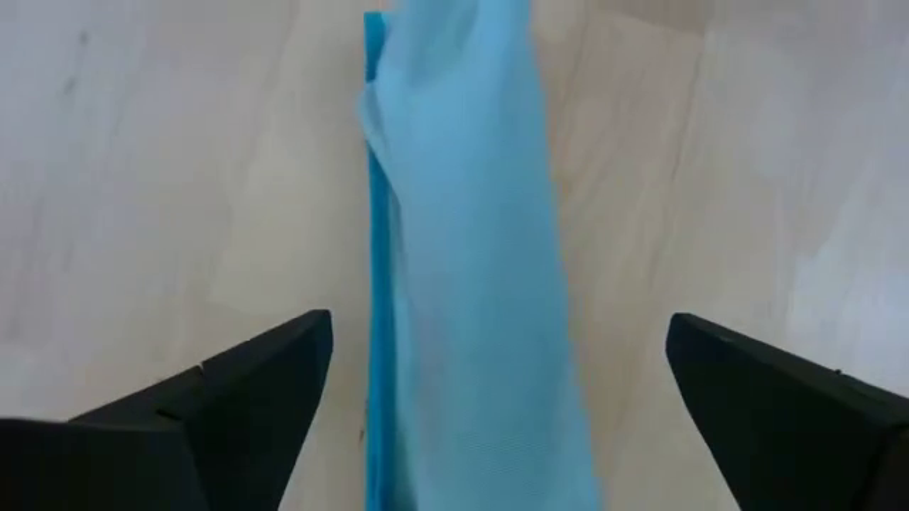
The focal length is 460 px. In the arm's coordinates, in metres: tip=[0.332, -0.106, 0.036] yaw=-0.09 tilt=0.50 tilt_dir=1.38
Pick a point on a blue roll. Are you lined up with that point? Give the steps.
Blue roll: at (476, 256)
Spot straight below the gripper: (483, 337)
Gap right in the image ~ -0.001 m
Gap up in the image ~ 0.026 m
Image right, in the arm's axes = (cos(yaw), sin(yaw)) = (cos(-0.09), sin(-0.09)) = (0.996, -0.090)
Image up, in the arm's axes = (-sin(yaw), cos(yaw)) = (0.090, 0.996)
Move = gap right * image right + gap up * image up = -0.001 * (0.996, -0.090) + 0.026 * (0.090, 0.996) = (0.001, 0.026) m
Target = tip + move = (0.332, -0.106) + (0.001, 0.026) = (0.333, -0.080) m
Length of the move = sqrt(0.001**2 + 0.026**2) = 0.026 m
Lined up (within 0.02 m)? 0.026 >= 0.02, so no
